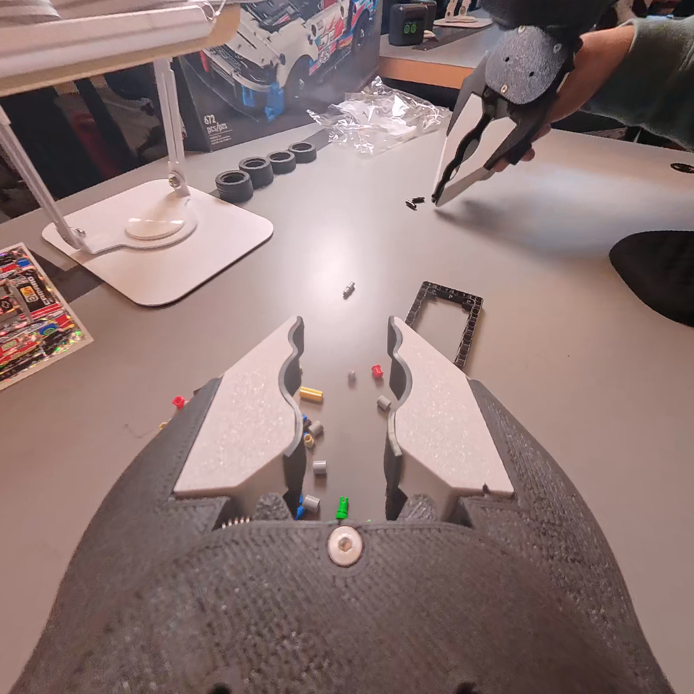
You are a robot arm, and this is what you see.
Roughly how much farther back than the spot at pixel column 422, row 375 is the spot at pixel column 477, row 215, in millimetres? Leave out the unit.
261
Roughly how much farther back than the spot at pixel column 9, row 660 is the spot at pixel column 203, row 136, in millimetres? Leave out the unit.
322
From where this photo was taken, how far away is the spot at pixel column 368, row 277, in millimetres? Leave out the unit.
289
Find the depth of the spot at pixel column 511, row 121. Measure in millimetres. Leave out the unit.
280
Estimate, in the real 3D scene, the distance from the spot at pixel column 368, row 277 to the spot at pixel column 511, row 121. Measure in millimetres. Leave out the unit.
202
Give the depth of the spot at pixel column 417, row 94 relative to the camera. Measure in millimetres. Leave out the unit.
619
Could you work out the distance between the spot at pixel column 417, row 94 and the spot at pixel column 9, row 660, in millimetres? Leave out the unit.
890
